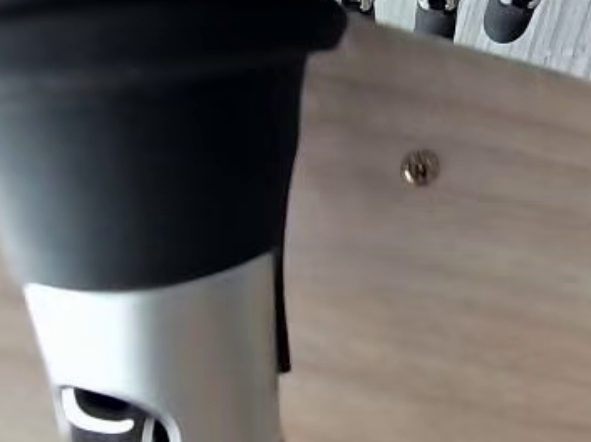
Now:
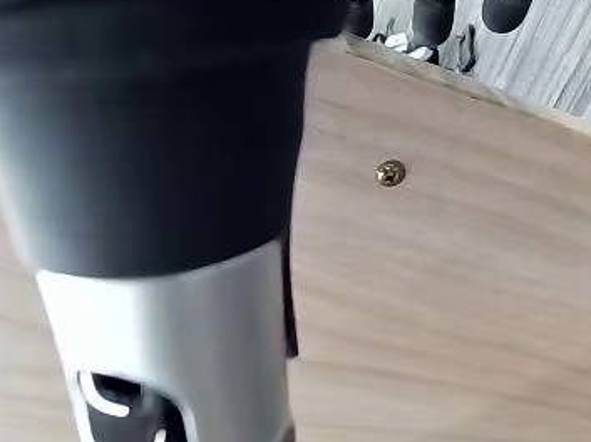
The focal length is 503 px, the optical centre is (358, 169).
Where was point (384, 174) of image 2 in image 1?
moved
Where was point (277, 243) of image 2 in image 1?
on the gripper
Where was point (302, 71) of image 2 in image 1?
on the gripper
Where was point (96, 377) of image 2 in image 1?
on the gripper
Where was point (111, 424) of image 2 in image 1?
on the gripper
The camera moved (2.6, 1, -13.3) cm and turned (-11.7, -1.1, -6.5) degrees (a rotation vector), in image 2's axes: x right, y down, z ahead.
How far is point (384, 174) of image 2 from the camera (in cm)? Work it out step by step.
In image 1: it moved, so can't triangulate
Estimated depth: about 15.6 cm
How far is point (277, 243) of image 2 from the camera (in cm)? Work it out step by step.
In image 1: it moves with the camera, so can't triangulate
Estimated depth: about 6.1 cm
